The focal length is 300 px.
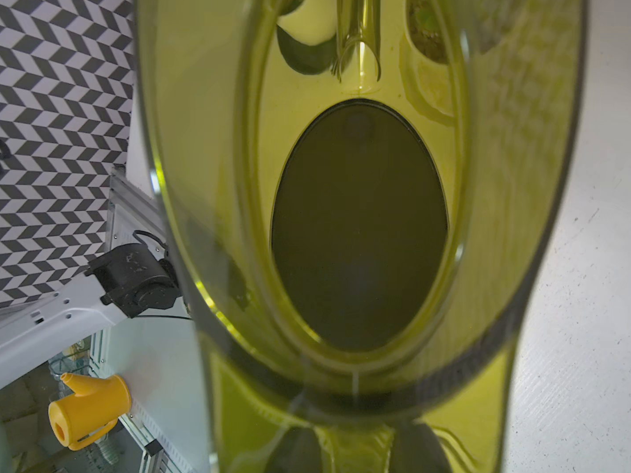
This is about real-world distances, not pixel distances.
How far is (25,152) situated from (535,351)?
2.538 feet

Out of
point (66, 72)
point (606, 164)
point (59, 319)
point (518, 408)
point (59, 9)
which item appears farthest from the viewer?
point (66, 72)

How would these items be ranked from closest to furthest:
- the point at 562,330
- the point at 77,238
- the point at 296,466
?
the point at 296,466
the point at 562,330
the point at 77,238

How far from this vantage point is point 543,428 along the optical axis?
0.282m

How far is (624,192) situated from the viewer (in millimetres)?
232

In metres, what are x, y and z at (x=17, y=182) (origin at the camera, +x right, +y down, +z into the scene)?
(-0.497, -0.082, 0.541)

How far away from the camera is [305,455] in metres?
0.069

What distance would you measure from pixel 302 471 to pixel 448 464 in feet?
0.109

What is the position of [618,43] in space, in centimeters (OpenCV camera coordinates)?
(24.4, -14.5, 22.5)

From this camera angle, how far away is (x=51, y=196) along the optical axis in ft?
1.934

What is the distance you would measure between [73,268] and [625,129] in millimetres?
920

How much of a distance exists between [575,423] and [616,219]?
18.8 cm

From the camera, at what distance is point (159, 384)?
26.09 inches

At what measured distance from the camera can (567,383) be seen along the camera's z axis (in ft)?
0.876

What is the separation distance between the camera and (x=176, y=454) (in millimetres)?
667

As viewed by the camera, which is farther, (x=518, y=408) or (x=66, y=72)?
(x=66, y=72)

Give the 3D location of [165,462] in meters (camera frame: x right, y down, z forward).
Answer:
(-0.346, 0.490, 0.699)

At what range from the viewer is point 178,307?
580 mm

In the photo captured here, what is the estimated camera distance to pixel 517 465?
0.299m

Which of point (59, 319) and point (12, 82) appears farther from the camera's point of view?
point (12, 82)

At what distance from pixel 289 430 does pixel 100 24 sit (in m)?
0.660

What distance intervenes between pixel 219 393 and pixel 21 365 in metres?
0.406

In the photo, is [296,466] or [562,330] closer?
[296,466]
